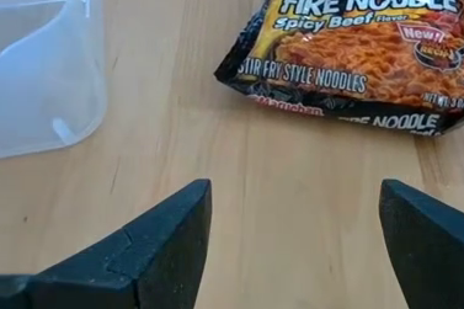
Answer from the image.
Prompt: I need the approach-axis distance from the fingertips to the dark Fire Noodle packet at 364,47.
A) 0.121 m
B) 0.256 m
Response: A

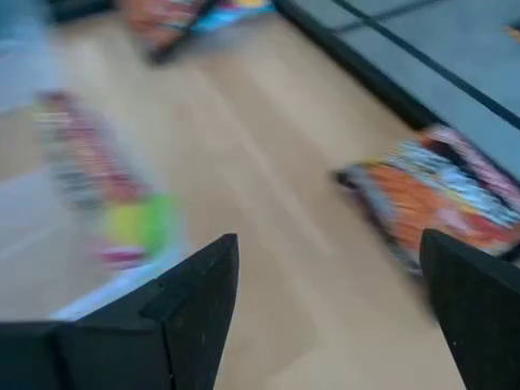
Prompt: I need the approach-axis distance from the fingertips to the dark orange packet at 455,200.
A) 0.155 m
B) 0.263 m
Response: A

